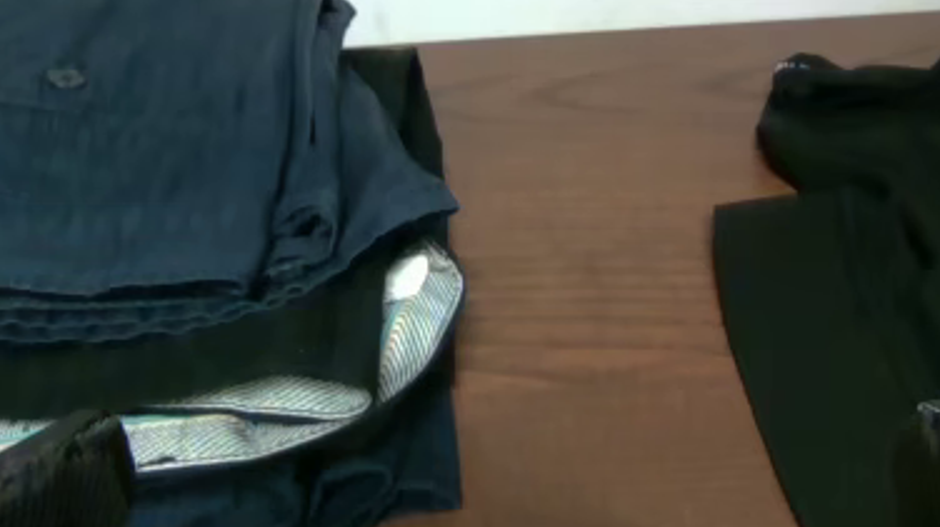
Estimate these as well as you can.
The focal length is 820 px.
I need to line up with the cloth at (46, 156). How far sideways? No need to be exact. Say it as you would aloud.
One hundred seventy-one millimetres to the left.
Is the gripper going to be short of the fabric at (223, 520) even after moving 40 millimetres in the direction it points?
Yep.
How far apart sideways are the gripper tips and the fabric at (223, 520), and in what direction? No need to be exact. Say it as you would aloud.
Ninety-three millimetres to the left.
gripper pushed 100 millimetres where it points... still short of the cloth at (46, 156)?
Yep.
